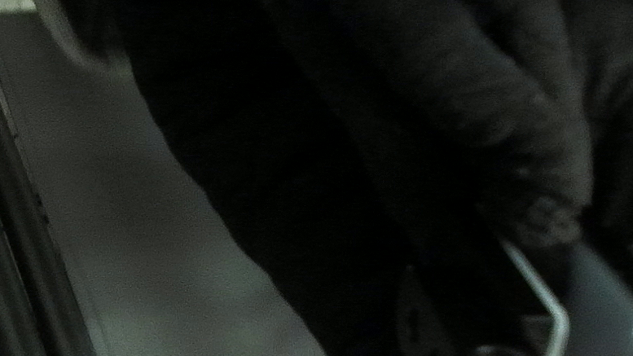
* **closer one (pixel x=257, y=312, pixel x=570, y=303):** Pixel x=570, y=303
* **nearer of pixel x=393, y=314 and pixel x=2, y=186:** Pixel x=393, y=314
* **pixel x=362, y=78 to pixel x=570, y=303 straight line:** 5.3 centimetres
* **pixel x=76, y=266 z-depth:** 39.8 centimetres
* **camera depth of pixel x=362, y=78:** 16.2 centimetres
